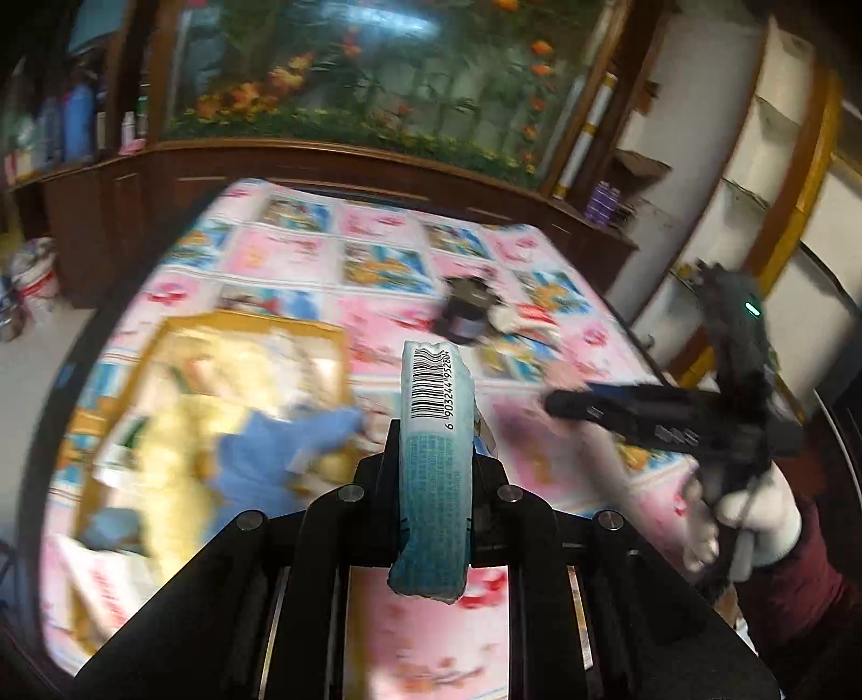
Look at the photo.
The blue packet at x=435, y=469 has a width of 0.8 inches.
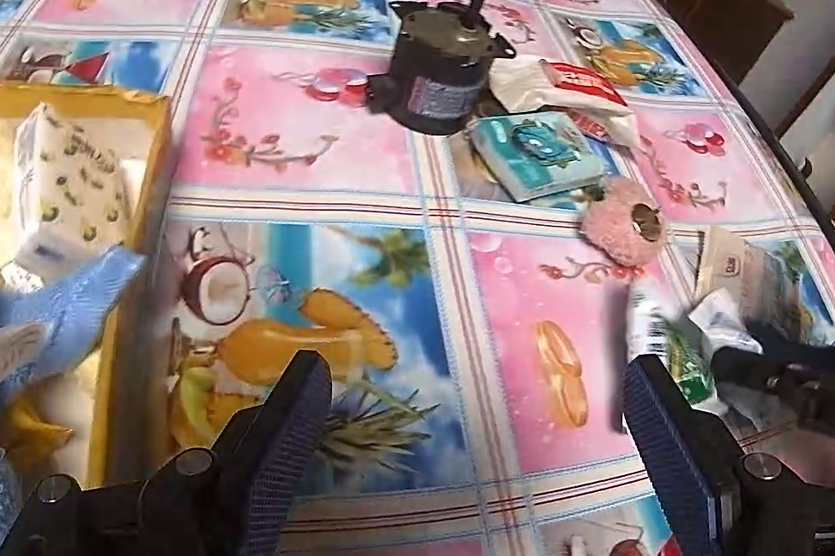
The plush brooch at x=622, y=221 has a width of 1.8 inches.
